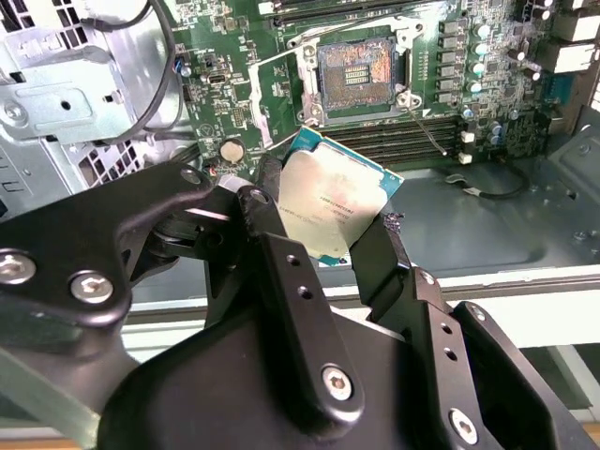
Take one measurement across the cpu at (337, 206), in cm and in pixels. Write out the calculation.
Physical span: about 4.1 cm
Endpoints: (281, 175), (369, 223)
Span in the image = sqrt((369 - 281)^2 + (223 - 175)^2) = 100 px
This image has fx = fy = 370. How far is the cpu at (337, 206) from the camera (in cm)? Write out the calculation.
Depth = focal length * physical span / span in the image = 370 * 4.1 / 100 = 15.2 cm
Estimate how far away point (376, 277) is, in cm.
13.4
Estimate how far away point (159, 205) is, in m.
0.089
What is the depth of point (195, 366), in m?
0.061
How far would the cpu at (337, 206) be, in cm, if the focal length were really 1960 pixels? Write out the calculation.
Depth = focal length * physical span / span in the image = 1960 * 4.1 / 100 = 80.4 cm
